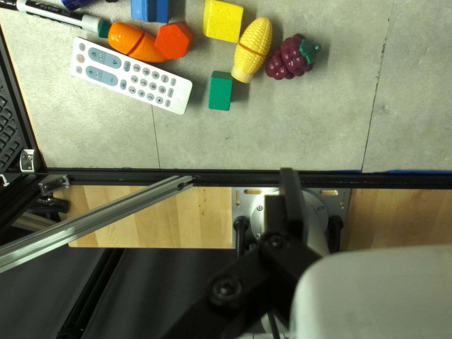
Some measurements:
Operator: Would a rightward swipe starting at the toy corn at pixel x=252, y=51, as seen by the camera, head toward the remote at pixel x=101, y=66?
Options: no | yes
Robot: no
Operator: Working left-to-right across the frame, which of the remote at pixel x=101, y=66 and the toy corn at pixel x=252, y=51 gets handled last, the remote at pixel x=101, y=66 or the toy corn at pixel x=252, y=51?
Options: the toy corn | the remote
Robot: the toy corn
